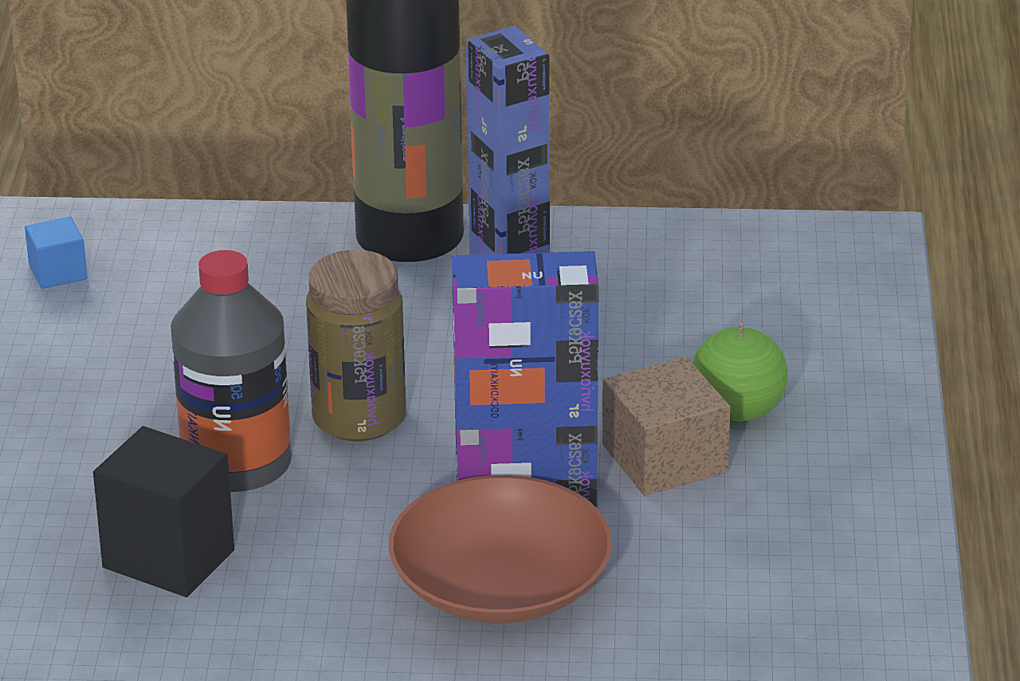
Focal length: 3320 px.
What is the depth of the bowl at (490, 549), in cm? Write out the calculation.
Actual size ≈ 13.4 cm
Opposite edges: (388, 549), (611, 549)
Size in pixels = 611 - 388 = 223 px
Distance = focal length * actual size / size in pixels = 3320 * 13.4 / 223 = 199.5 cm
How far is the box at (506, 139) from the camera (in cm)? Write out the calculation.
Actual size ≈ 5.7 cm
Opposite edges: (468, 140), (549, 139)
Size in pixels = sqrt((549 - 468)^2 + (140 - 139)^2) = 81 px
Distance = focal length * actual size / size in pixels = 3320 * 5.7 / 81 = 233.6 cm
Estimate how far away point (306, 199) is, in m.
2.75
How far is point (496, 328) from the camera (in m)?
1.99
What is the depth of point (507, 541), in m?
2.03
